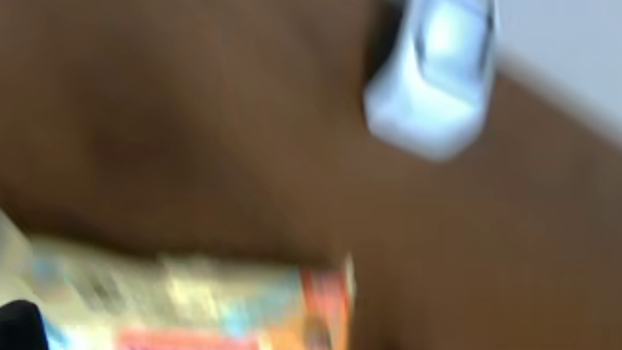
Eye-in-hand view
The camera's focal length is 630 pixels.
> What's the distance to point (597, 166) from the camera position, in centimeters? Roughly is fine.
70 cm.
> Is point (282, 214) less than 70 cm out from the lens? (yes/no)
Yes.
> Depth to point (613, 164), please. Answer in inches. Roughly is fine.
28 in.
